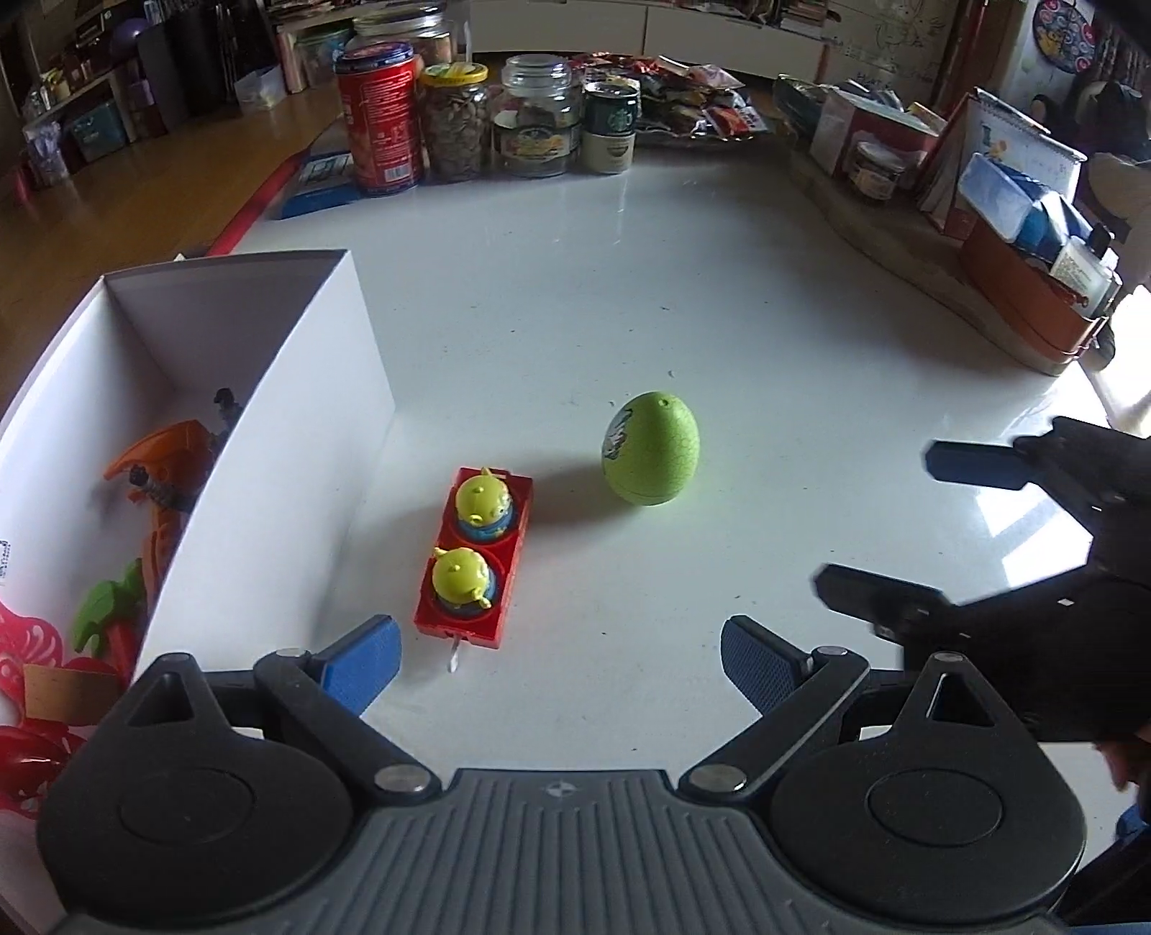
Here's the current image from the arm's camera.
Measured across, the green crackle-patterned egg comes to 5 cm.
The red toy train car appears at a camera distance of 22 cm.
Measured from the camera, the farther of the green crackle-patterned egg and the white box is the green crackle-patterned egg.
